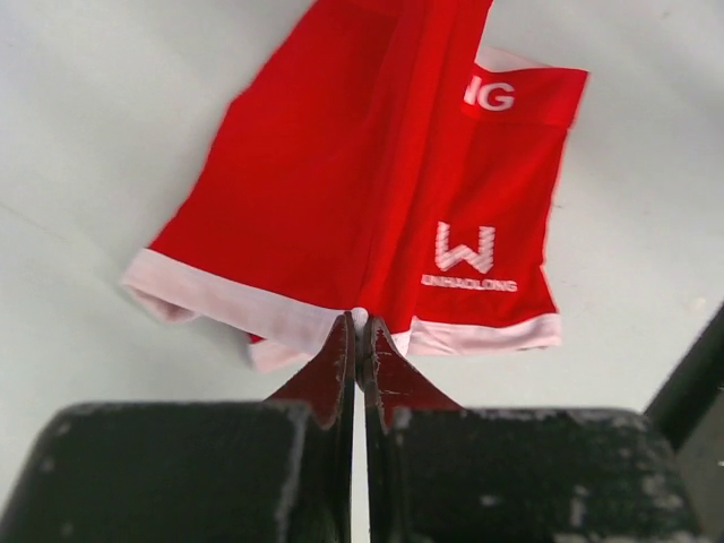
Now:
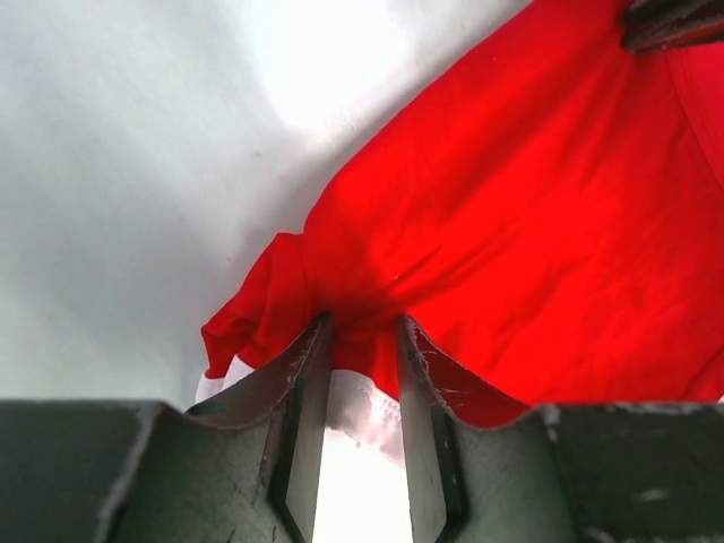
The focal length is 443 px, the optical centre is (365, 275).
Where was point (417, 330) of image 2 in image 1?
on the gripper
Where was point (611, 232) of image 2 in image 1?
[456, 150]
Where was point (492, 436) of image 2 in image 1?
on the gripper
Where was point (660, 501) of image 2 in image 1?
on the gripper
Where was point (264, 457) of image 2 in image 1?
on the gripper
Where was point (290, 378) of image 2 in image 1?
on the gripper
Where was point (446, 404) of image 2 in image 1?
on the gripper
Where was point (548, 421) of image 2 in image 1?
on the gripper
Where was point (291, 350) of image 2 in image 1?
on the gripper
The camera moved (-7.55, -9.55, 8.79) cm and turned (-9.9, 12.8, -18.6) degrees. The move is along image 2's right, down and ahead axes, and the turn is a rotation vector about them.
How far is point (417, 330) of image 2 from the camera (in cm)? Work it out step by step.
Match in image 1: it moves with the camera, so can't triangulate
Depth by eye: about 12.8 cm
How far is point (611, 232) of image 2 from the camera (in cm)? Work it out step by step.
Match in image 1: (456, 150)
Lens distortion: small
Without the rotation = (456, 150) rotated by (9.9, -12.8, 18.6) degrees = (408, 90)
Shift in x = 408 - 611 = -203 px
Pixels from centre = 408 - 365 = 43 px
Depth = (focal length * move right - pixels from centre * move ahead) / shift = (443 * (-7.55) - 43 * 8.79) / (-203) = (-3344.65 - 377.97) / (-203) = -3722.62 / (-203) = 18.3 cm
